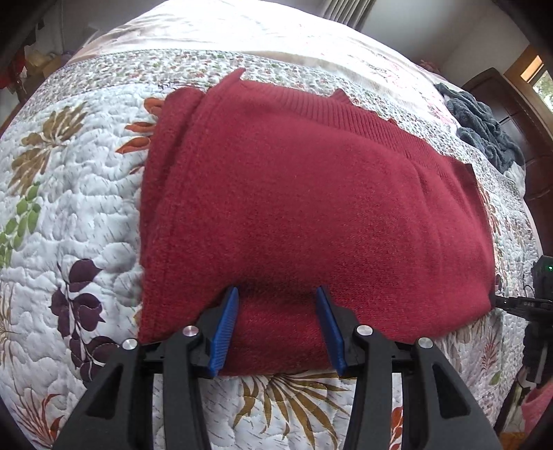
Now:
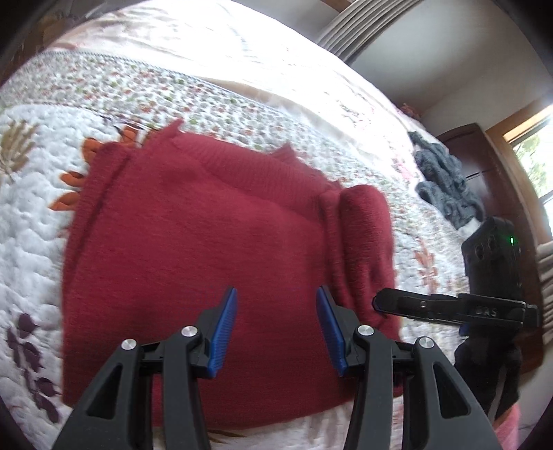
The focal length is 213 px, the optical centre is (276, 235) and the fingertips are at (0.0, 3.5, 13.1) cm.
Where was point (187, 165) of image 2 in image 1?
[262, 100]
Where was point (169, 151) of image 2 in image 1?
[241, 89]
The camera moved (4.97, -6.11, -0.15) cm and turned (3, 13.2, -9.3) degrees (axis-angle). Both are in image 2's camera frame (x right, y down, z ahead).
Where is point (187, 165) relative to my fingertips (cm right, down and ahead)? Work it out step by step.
Same point in image 1: (262, 100)
Lens distortion: too large to triangulate
Depth by eye ≈ 18.3 cm
Right of the camera ≈ -8.5 cm
Down from the camera ≈ -6.7 cm
From the fingertips = (right, down, depth) - fingertips = (-8.5, -6.7, 18.3) - (0.0, 3.5, 13.1) = (-8.5, -10.2, 5.2) cm
Would closing now pinch that exact spot? no
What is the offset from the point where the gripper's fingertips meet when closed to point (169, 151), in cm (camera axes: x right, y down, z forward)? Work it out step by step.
Same point in image 1: (241, 89)
Lens distortion: too large to triangulate
Depth by eye ≈ 17.2 cm
Right of the camera ≈ -10.2 cm
Down from the camera ≈ -8.0 cm
From the fingertips = (right, down, depth) - fingertips = (-10.2, -8.0, 17.2) - (0.0, 3.5, 13.1) = (-10.2, -11.5, 4.1) cm
Would closing now pinch that exact spot? no
